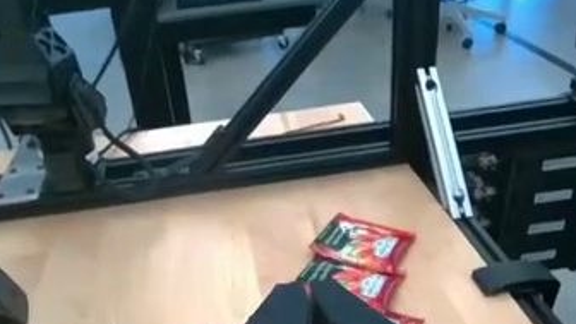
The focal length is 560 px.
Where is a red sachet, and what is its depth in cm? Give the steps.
Location: (357, 242)
Endpoints: (321, 232), (402, 255)
Size in the image = sqrt((402 - 321)^2 + (255 - 232)^2) = 84 px
True size ≈ 7.2 cm
Depth = focal length * true size / size in the image = 560 * 7.2 / 84 = 48.0 cm
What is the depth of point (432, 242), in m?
0.48
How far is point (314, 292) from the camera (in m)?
0.10
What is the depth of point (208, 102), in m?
2.66
